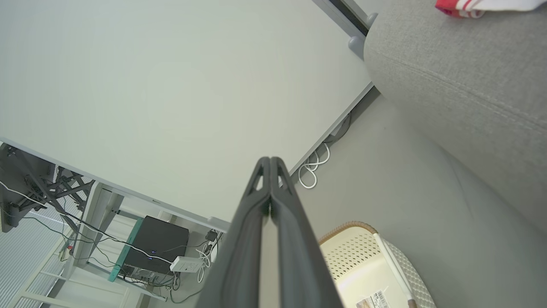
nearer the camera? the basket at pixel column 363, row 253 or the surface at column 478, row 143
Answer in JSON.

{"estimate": "surface at column 478, row 143"}

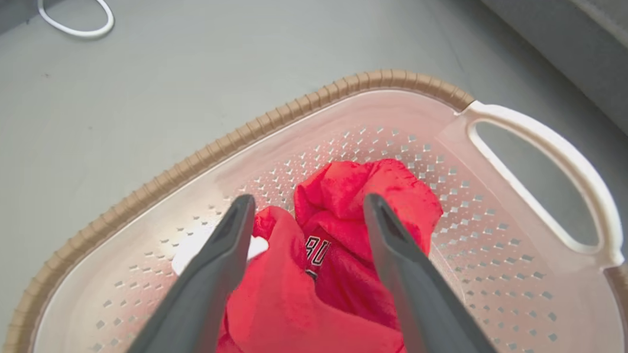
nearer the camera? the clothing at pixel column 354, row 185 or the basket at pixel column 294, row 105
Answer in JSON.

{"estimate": "basket"}

